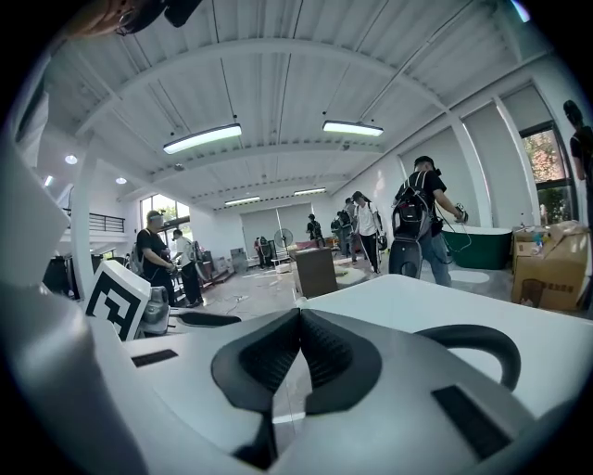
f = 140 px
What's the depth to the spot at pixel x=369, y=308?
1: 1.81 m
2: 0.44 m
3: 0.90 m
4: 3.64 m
3
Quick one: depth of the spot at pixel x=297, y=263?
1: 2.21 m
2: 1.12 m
1
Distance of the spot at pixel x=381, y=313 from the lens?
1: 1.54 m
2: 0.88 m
2
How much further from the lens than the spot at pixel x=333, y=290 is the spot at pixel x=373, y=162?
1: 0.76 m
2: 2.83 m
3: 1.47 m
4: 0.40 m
2
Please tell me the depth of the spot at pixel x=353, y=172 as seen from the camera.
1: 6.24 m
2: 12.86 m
1
